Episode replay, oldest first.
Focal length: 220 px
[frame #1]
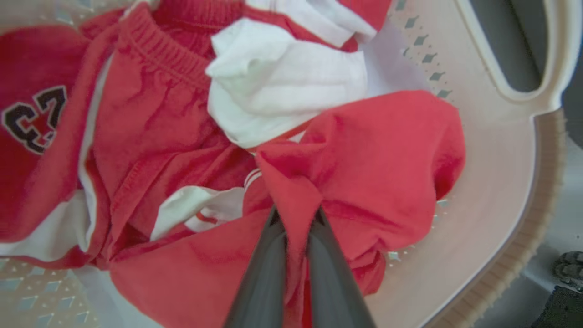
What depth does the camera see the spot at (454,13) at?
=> 11.4 cm.
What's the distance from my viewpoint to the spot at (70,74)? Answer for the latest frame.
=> 11.5 cm.
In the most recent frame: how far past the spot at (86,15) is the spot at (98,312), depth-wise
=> 3.2 cm.
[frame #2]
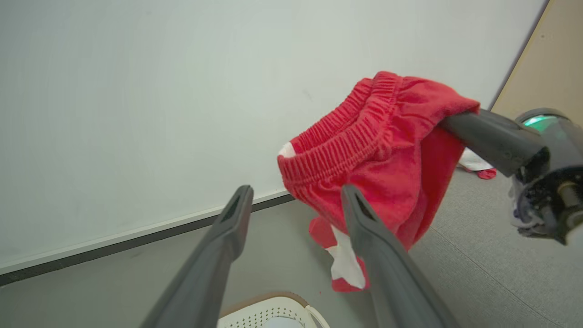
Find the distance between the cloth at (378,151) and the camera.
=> 13.2 cm.
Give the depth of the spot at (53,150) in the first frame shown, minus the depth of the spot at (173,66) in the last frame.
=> -37.5 cm.
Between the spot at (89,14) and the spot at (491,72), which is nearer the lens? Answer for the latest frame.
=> The spot at (89,14).
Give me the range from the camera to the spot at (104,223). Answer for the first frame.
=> 13.3 cm.
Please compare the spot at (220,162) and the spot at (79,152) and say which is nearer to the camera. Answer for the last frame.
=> The spot at (79,152).
